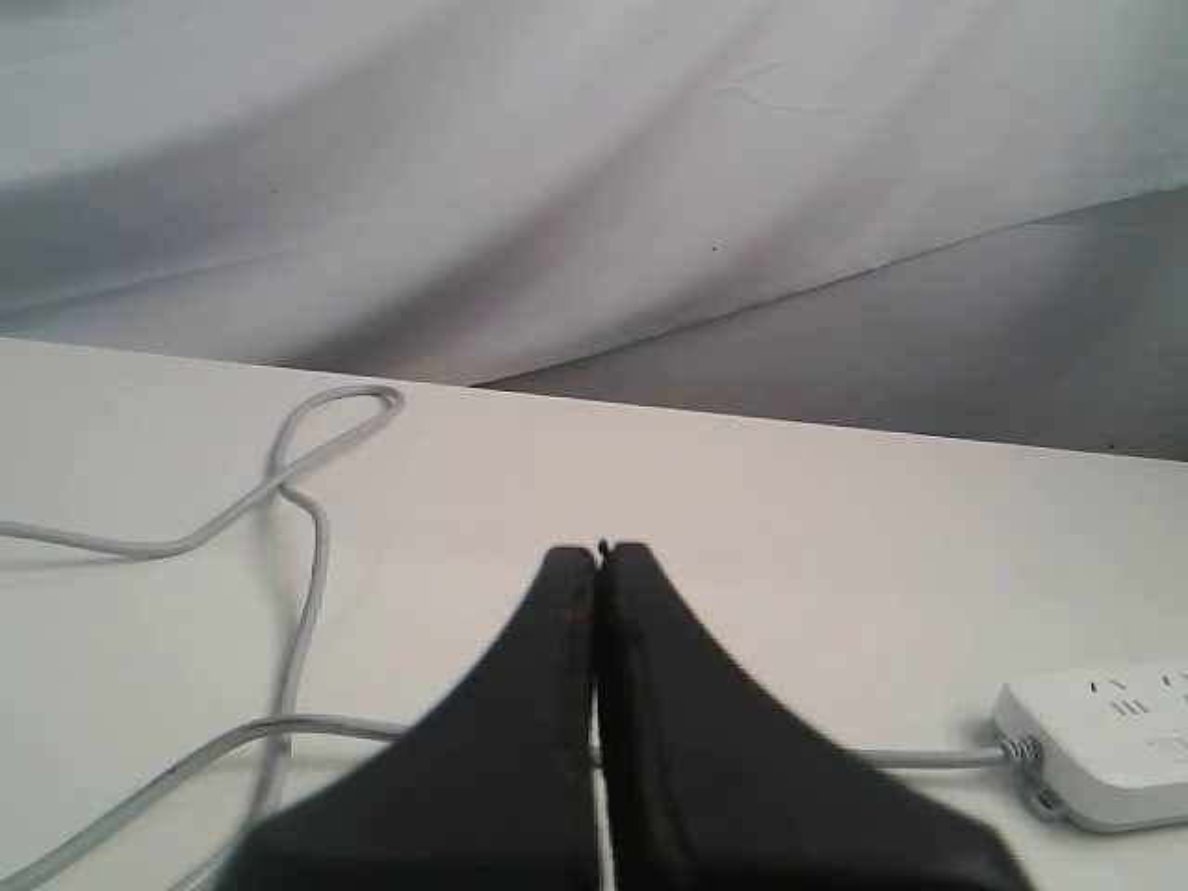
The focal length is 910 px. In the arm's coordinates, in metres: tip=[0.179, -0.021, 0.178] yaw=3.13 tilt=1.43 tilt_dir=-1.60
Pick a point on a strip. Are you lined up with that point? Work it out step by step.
Strip: pixel (1112, 745)
Going straight down, the gripper lands: below the picture
Offset right in the picture: about 0.249 m
Offset up in the picture: about 0.182 m
Picture right, in the arm's axes = (cos(yaw), sin(yaw)) = (cos(3.13), sin(3.13)) = (-1.000, 0.012)
Picture up, in the arm's axes = (-sin(yaw), cos(yaw)) = (-0.012, -1.000)
Move = offset right * picture right + offset up * picture up = 0.249 * (-1.000, 0.012) + 0.182 * (-0.012, -1.000) = (-0.251, -0.179) m
Target = tip + move = (0.179, -0.021) + (-0.251, -0.179) = (-0.072, -0.200) m
Length of the move = sqrt((-0.251)^2 + (-0.179)^2) = 0.308 m
Lined up (within 0.02 m)? 0.308 >= 0.02, so no
